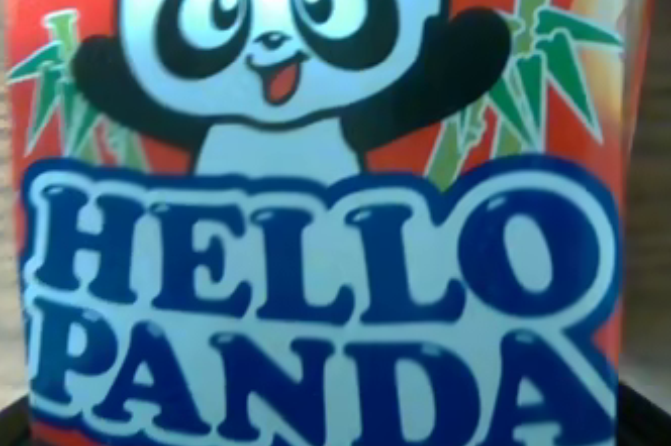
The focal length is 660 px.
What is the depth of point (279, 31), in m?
0.06
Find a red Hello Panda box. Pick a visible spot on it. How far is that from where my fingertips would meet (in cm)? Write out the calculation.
Where the fingertips would meet: at (326, 399), depth ≈ 9.5 cm
Red Hello Panda box: at (318, 150), depth ≈ 6.3 cm
Forward = object depth - fingertip depth = 6.3 - 9.5 = -3.2 cm
Right of the fingertips ≈ 0.0 cm
Down from the fingertips ≈ -3.5 cm
Distance = √(forward² + right² + down²) = √((-3.2)² + 0.0² + (-3.5)²) = 4.7 cm
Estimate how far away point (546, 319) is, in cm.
6.2
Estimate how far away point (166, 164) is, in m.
0.06
